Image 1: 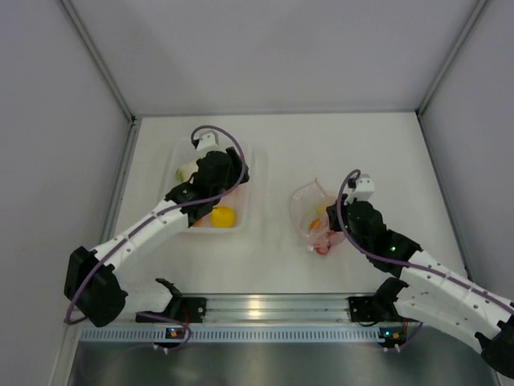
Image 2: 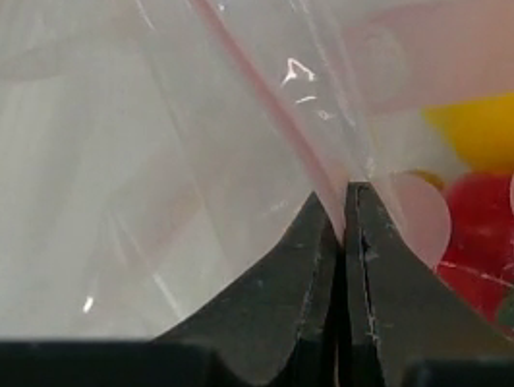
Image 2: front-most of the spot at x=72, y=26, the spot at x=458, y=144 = The spot at x=458, y=144
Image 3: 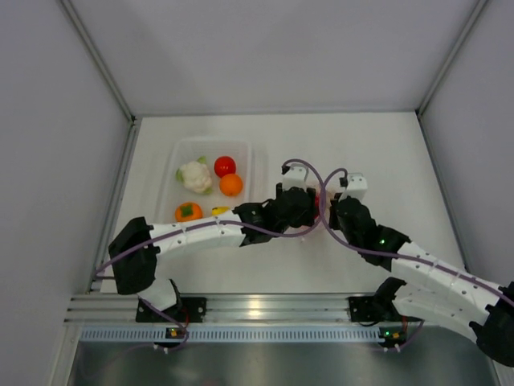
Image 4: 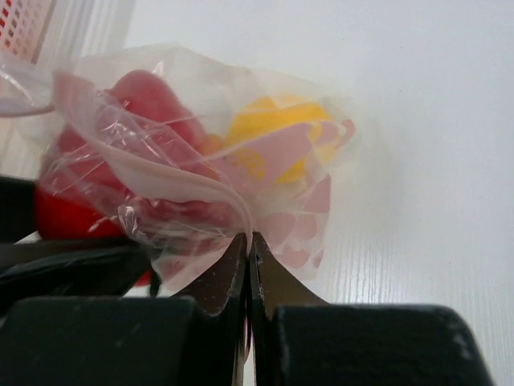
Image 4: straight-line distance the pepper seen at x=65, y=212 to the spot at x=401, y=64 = 299 mm
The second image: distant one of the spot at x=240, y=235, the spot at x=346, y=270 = The spot at x=240, y=235
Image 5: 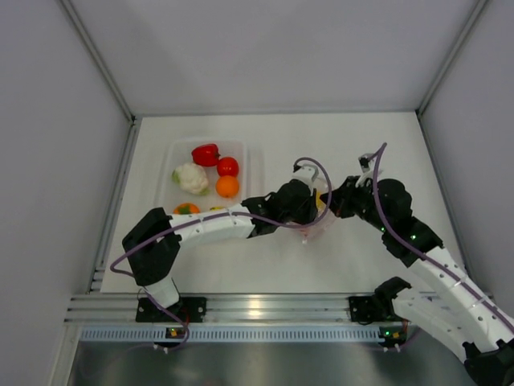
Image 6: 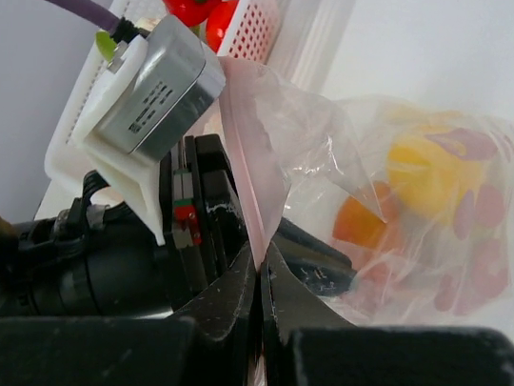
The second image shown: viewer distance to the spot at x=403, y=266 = 104 mm
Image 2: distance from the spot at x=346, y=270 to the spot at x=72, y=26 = 298 mm
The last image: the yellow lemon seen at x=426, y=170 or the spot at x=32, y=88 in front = The yellow lemon seen at x=426, y=170
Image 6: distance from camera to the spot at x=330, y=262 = 209 mm
